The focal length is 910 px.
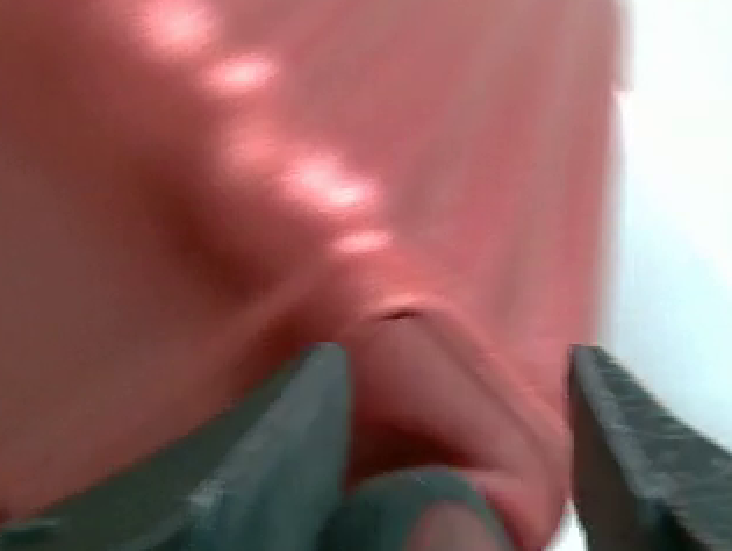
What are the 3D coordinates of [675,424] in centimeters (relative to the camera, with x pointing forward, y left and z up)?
(10.2, -3.6, -1.7)

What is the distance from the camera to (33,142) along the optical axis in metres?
0.169

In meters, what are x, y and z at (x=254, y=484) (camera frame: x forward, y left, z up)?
(0.100, 0.012, -0.022)

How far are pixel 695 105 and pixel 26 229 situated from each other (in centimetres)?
77.1

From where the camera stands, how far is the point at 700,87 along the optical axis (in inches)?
32.37

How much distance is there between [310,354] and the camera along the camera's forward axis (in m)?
0.139

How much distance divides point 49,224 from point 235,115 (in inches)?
1.54

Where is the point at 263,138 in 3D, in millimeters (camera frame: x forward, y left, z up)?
(162, 17, 24)

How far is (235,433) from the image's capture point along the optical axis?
107 mm

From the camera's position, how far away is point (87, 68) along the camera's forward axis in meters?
0.164

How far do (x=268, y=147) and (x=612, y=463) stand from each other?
87 millimetres

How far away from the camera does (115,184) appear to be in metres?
0.170

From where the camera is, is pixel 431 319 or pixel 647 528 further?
pixel 431 319

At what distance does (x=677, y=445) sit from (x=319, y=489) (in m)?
0.057

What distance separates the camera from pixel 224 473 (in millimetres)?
94

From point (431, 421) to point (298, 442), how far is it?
0.133 feet

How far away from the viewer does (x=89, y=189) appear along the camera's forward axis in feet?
0.558

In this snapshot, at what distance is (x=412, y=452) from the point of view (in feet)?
0.520

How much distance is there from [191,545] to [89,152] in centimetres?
10.3
